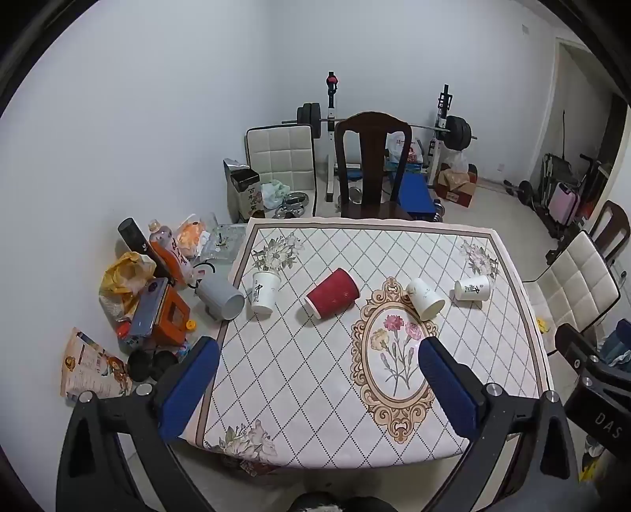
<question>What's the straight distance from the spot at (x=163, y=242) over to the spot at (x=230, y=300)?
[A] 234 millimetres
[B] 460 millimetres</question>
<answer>[A]</answer>
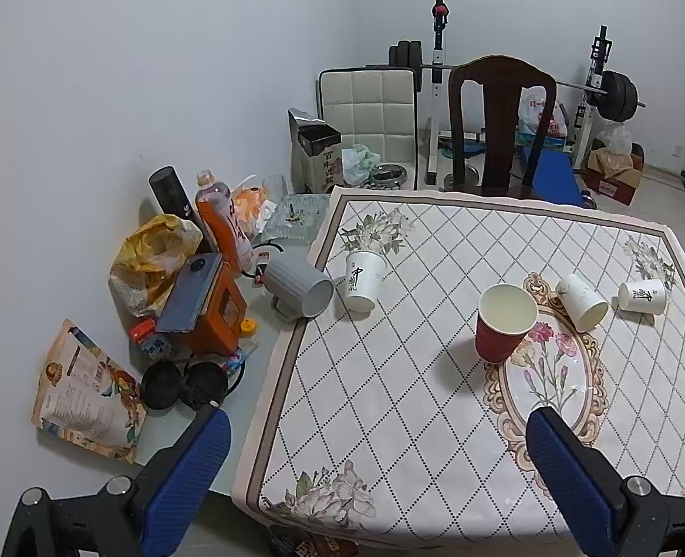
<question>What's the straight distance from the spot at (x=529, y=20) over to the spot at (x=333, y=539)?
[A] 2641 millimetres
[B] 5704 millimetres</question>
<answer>[A]</answer>
